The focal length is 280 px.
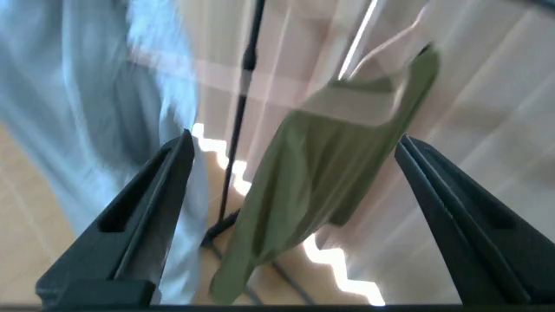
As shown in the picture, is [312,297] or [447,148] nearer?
[447,148]

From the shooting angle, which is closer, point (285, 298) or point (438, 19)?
point (438, 19)

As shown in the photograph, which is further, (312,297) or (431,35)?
(312,297)

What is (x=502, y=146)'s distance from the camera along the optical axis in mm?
570

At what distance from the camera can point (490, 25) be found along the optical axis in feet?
1.570

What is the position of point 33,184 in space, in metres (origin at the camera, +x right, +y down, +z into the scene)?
(-1.032, 0.119, 1.177)

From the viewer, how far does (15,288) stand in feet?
3.077

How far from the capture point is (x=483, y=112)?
0.559 m

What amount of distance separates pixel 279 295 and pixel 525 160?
0.796 metres

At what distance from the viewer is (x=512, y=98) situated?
20.34 inches

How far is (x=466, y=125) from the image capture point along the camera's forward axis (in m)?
0.591

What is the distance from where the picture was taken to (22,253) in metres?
1.009

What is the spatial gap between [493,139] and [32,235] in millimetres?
1494

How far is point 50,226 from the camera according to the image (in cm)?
108.4

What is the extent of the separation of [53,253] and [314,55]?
1.152 m

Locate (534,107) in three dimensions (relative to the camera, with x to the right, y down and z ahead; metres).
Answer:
(0.469, -0.088, 0.504)

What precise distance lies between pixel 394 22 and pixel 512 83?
0.804 feet

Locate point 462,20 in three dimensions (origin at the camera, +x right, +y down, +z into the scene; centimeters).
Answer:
(33.3, -24.3, 49.7)

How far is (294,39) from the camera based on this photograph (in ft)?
2.358

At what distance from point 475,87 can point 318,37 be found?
1.152 feet
